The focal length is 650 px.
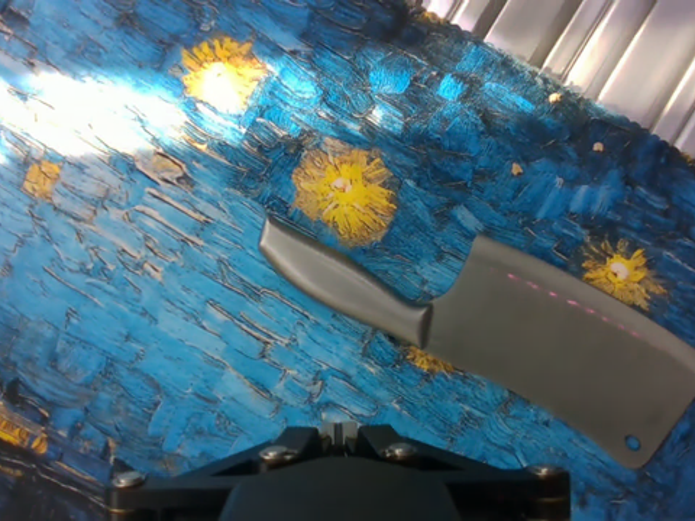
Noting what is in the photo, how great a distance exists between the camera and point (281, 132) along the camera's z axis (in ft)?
1.32

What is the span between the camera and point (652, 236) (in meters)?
0.41

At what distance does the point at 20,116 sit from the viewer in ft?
1.31

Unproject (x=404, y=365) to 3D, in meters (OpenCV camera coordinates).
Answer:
(0.036, 0.066, 0.411)

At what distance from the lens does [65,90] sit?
1.310 feet

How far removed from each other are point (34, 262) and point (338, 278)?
186 millimetres

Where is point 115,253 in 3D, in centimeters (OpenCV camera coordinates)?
(-14.3, -0.4, 40.4)

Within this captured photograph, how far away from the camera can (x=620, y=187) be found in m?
0.41

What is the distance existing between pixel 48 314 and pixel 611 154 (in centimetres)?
36.2

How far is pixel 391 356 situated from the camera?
41.1cm

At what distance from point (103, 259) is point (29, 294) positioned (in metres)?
0.05

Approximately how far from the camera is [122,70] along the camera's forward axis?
399mm

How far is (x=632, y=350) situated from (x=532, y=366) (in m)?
0.06

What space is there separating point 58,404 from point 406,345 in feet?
0.71

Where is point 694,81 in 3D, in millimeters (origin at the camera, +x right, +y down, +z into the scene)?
(217, -112, 409)

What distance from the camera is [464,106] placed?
40.5 centimetres

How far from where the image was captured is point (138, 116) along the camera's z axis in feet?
1.32

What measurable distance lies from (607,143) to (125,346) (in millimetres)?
325
